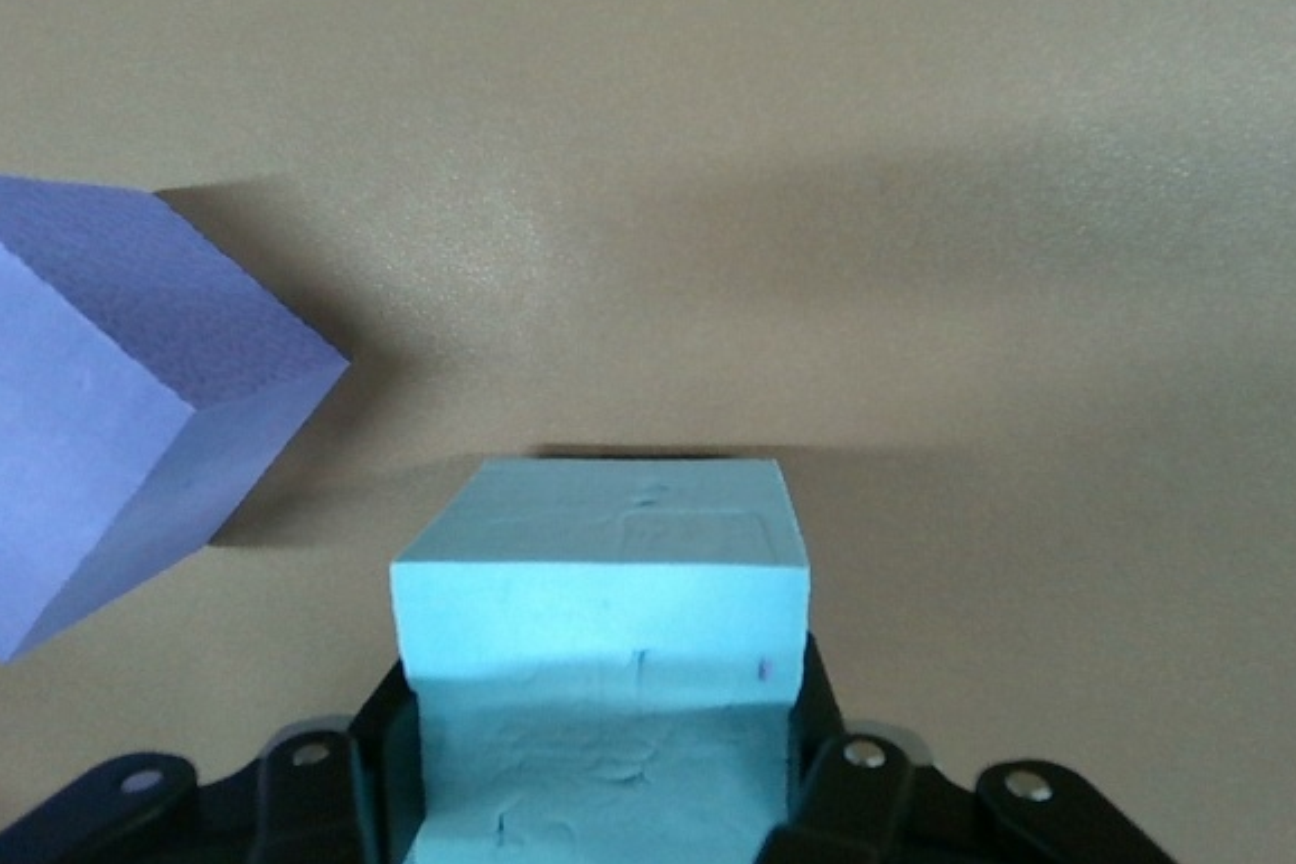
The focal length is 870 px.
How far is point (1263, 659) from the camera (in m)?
0.19
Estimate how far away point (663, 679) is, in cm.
12.7
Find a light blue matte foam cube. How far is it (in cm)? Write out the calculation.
Pixel: (603, 623)
Edges: (410, 680), (800, 680)
Size in pixels = 800 - 410 = 390 px
Real size ~ 5.9 cm
Distance = focal length * real size / size in pixels = 870 * 5.9 / 390 = 13.2 cm
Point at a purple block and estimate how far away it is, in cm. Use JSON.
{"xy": [130, 381], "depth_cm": 14.0}
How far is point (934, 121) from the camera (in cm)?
18.2
